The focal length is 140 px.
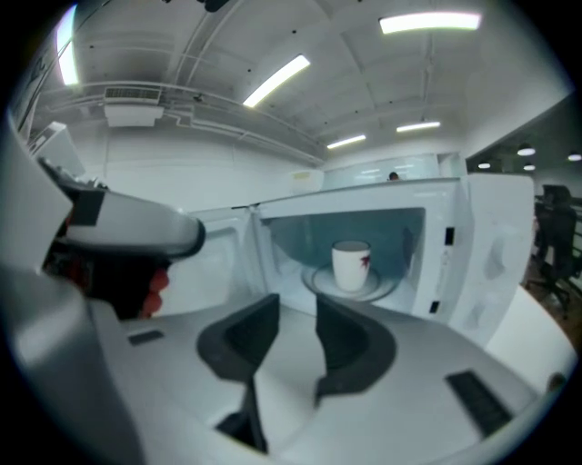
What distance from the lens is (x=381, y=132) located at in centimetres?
390.5

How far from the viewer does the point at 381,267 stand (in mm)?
319

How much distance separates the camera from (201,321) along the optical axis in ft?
0.599

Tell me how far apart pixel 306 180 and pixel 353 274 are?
205 millimetres

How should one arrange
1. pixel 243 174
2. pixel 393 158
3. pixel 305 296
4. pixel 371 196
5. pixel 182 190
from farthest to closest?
pixel 393 158
pixel 243 174
pixel 182 190
pixel 305 296
pixel 371 196

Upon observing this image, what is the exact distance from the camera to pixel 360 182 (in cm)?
469.4

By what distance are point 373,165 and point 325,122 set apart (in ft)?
7.539

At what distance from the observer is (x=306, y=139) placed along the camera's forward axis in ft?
14.724

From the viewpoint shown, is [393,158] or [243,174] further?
[393,158]

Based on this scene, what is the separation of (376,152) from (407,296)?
18.754 feet

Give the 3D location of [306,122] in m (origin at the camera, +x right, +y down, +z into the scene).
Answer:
(0.419, -3.551, 3.852)

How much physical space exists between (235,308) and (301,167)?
17.206 ft

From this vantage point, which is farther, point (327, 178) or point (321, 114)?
point (327, 178)

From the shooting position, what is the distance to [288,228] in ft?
1.247

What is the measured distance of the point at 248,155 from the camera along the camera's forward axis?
3.276m

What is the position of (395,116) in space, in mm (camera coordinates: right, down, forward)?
(3248, -3634, 3053)

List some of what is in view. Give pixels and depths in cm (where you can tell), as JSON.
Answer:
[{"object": "cup", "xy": [351, 266], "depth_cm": 23.9}, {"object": "microwave", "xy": [487, 255]}]

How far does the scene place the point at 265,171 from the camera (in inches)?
144.70
